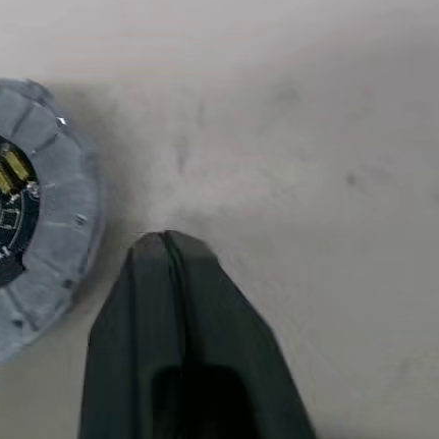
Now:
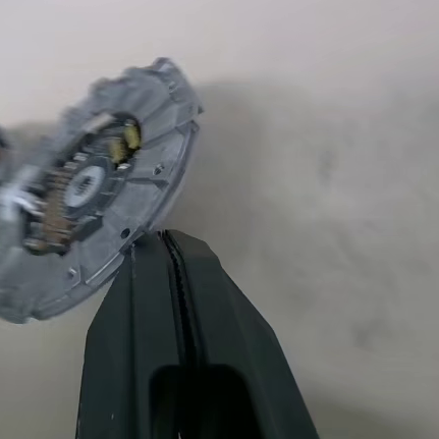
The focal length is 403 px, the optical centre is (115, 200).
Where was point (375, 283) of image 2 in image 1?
[237, 268]
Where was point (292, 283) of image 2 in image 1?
hidden
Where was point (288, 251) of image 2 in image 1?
hidden
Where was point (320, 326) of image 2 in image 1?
hidden
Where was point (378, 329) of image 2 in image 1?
hidden
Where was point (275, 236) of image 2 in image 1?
[142, 232]
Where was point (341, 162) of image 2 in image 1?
[199, 148]
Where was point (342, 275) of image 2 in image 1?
hidden
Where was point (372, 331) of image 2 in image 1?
hidden
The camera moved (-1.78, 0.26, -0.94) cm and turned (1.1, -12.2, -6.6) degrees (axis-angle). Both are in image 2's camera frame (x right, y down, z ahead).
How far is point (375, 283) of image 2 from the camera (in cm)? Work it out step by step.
Match in image 1: (237, 268)
Lens distortion: small
With the camera's turn undone = (237, 268) rotated by (-1.1, 12.2, 6.6) degrees = (329, 303)
Parallax in x = 329 - 375 = -46 px
Pixels from centre = 329 - 115 = 214 px
Depth = (focal length * move right - pixels from centre * move ahead) / parallax = (403 * (-1.78) - 214 * (-0.94)) / (-46) = (-717.34 - (-201.16)) / (-46) = -516.18 / (-46) = 11.2 cm
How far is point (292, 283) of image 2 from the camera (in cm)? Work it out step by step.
Match in image 1: hidden, so can't triangulate
Depth by eye: about 11.5 cm
